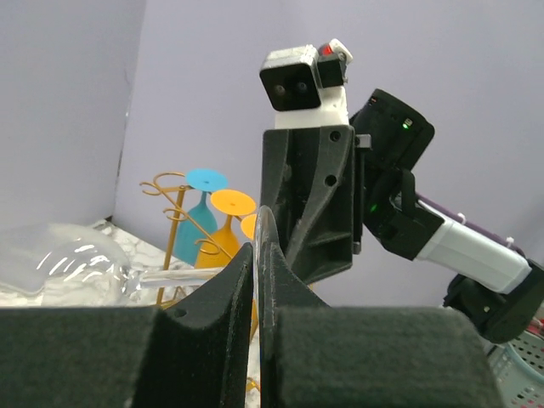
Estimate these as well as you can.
Find the depth of point (321, 86).
=> It's roughly 248mm from the lens.
Find the depth of point (276, 209).
=> It's roughly 220mm from the lens.
Find the depth of point (444, 328).
=> It's roughly 33mm from the lens.
Find the depth of point (529, 250).
=> It's roughly 702mm from the lens.
Find the depth of point (330, 142).
=> It's roughly 230mm from the lens.
Find the depth of point (21, 161).
=> It's roughly 646mm from the lens.
